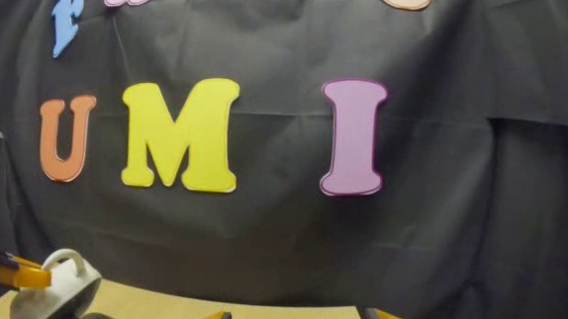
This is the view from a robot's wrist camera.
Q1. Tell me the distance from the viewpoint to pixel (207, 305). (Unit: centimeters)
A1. around 77.0 centimeters

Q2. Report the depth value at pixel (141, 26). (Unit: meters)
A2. around 0.789 meters

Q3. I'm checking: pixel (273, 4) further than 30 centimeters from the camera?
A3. yep

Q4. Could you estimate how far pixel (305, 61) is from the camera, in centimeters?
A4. around 77.3 centimeters

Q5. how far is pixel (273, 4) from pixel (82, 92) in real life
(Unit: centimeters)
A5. around 66.5 centimeters

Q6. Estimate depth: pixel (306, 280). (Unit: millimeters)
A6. around 797 millimeters

